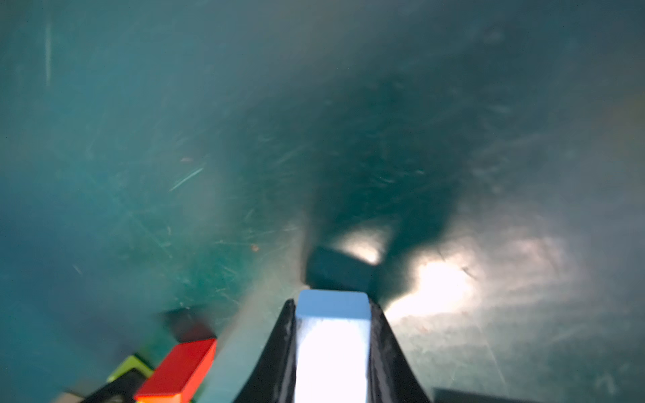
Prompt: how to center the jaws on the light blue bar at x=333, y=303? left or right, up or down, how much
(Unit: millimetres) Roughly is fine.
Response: 0 mm to the right; 15 mm up

